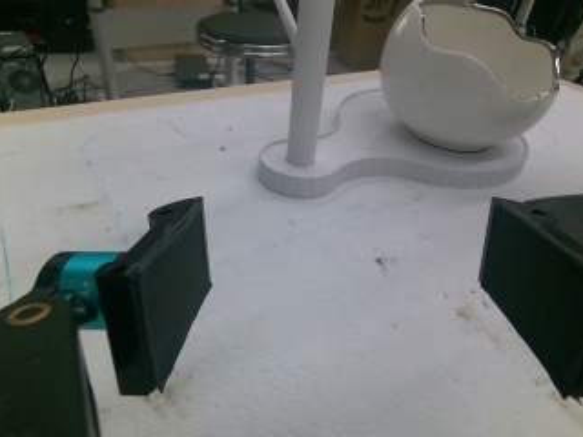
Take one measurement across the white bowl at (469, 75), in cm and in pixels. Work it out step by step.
Physical size ≈ 12.5 cm
Opposite edges: (383, 49), (549, 105)
Apparent size = √((549 − 383)² + (105 − 49)²) = 175 px
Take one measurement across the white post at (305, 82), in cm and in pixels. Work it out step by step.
Physical size ≈ 1.8 cm
Opposite edges: (295, 81), (324, 84)
Apparent size = √((324 − 295)² + (84 − 81)²) = 29 px
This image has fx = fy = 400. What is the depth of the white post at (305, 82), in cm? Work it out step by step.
Distance = focal length × physical size / apparent size = 400 × 1.8 / 29 = 24.8 cm
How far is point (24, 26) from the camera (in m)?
2.086
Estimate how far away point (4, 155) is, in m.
0.267
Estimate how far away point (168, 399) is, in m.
0.150
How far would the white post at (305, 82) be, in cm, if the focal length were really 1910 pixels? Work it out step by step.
Distance = focal length × physical size / apparent size = 1910 × 1.8 / 29 = 118.6 cm
